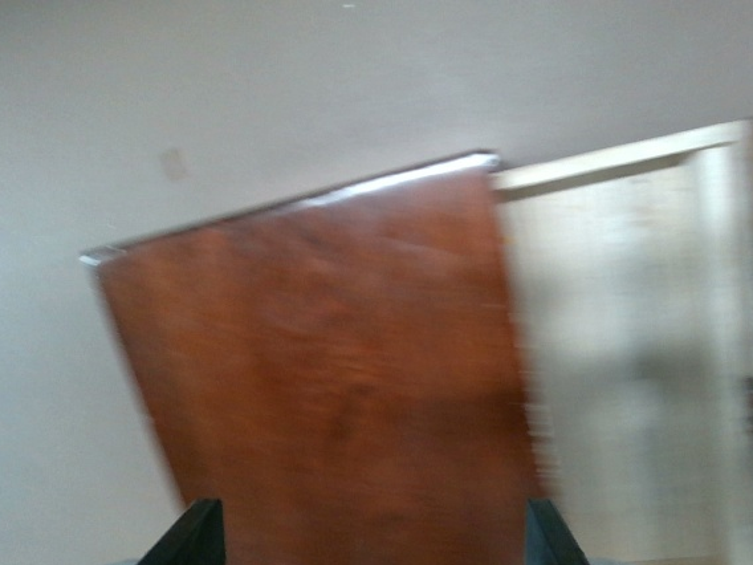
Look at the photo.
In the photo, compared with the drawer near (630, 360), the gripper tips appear lower.
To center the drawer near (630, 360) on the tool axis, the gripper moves 0.166 m right and 0.020 m up.
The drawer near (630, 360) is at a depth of 0.357 m.
